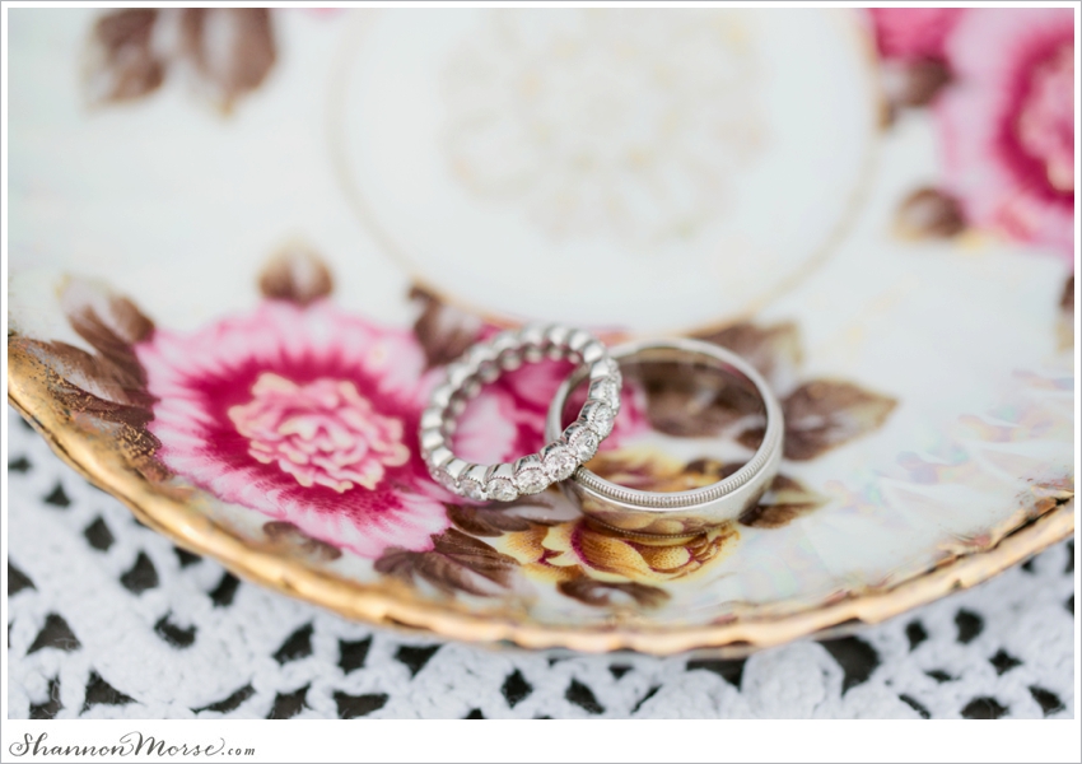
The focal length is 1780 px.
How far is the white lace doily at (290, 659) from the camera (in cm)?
16.1
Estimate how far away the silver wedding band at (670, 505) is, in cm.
15.7
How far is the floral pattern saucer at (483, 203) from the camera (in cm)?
17.3
